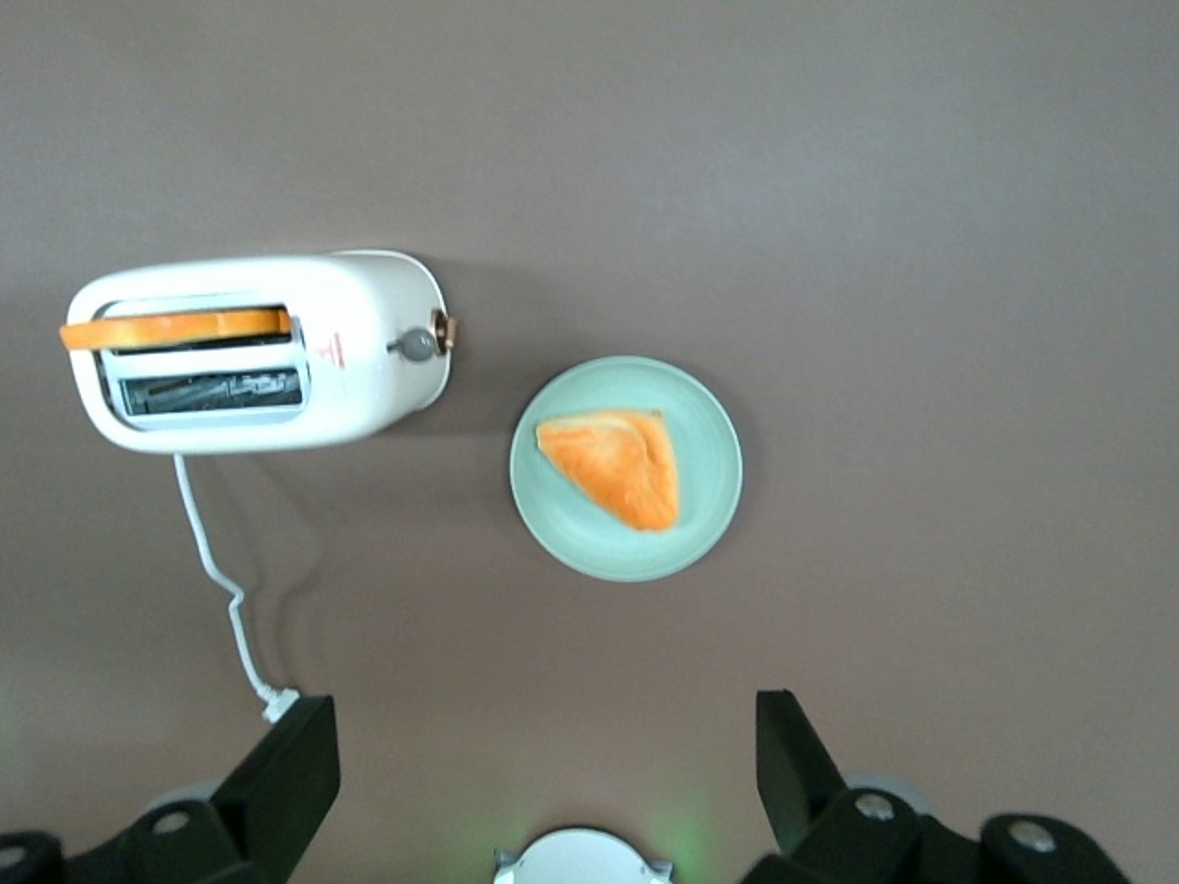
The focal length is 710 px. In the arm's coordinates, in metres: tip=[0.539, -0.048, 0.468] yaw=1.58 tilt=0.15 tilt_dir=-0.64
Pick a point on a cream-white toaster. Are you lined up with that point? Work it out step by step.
Cream-white toaster: pixel (260, 356)
Spot straight below the gripper: (637, 373)
Offset right in the picture ≈ -0.241 m
Offset up in the picture ≈ 0.036 m
Picture right, in the arm's axes = (cos(yaw), sin(yaw)) = (cos(1.58), sin(1.58)) = (-0.009, 1.000)
Picture up, in the arm's axes = (-sin(yaw), cos(yaw)) = (-1.000, -0.009)
Move = offset right × picture right + offset up × picture up = -0.241 × (-0.009, 1.000) + 0.036 × (-1.000, -0.009) = (-0.034, -0.241) m
Goal = tip + move = (0.539, -0.048) + (-0.034, -0.241) = (0.505, -0.289) m
Length of the move = √((-0.034)² + (-0.241)²) = 0.243 m
Lined up (within 0.02 m)? 0.243 ≥ 0.02, so no
